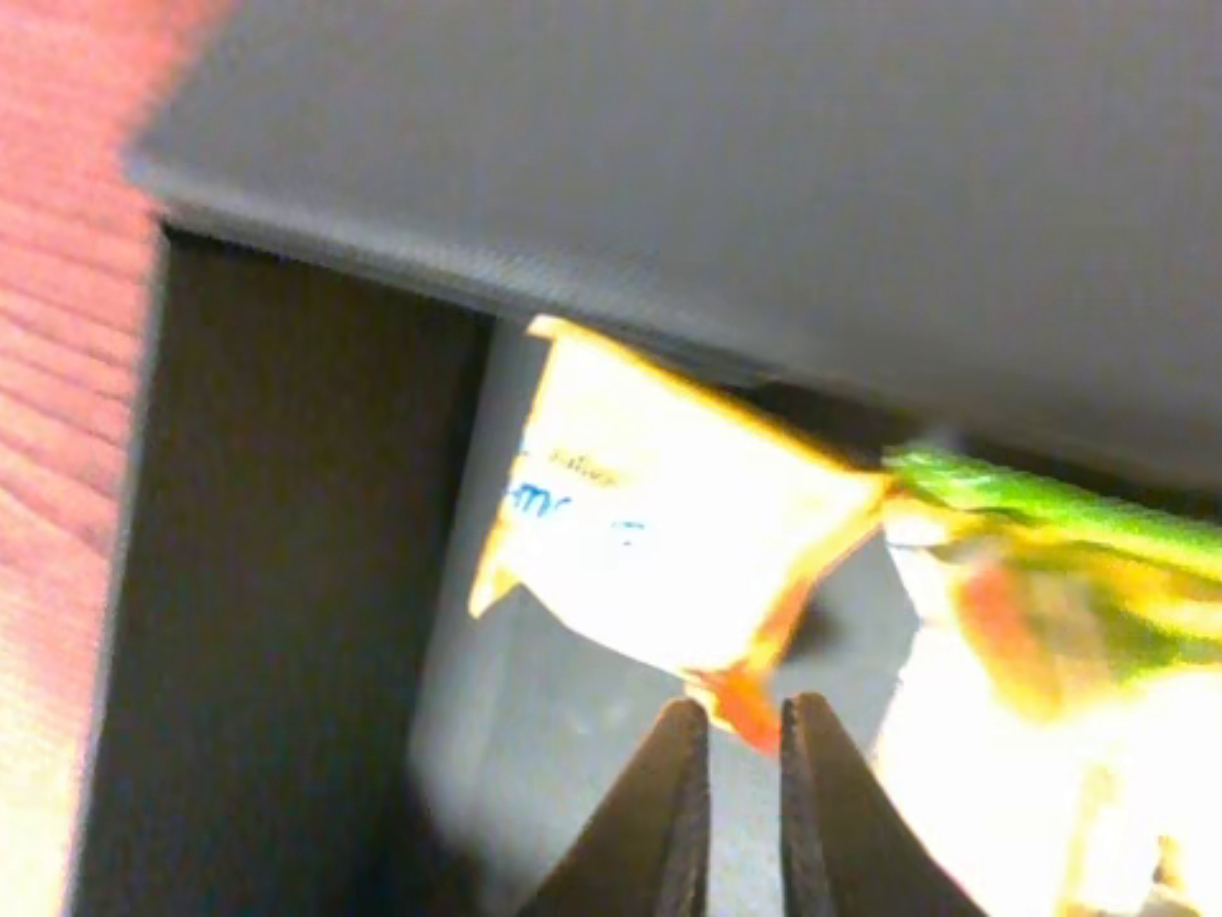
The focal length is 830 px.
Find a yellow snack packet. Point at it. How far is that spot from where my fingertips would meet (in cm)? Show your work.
Where the fingertips would meet: at (731, 758), depth ≈ 9.5 cm
Yellow snack packet: at (675, 526), depth ≈ 13.6 cm
Forward = object depth - fingertip depth = 13.6 - 9.5 = 4.1 cm
Right of the fingertips ≈ -0.9 cm
Down from the fingertips ≈ -2.3 cm
Distance = √(forward² + right² + down²) = √(4.1² + (-0.9)² + (-2.3)²) = 4.8 cm
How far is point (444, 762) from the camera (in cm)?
19.3
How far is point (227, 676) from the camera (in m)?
0.15
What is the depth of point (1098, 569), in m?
0.12
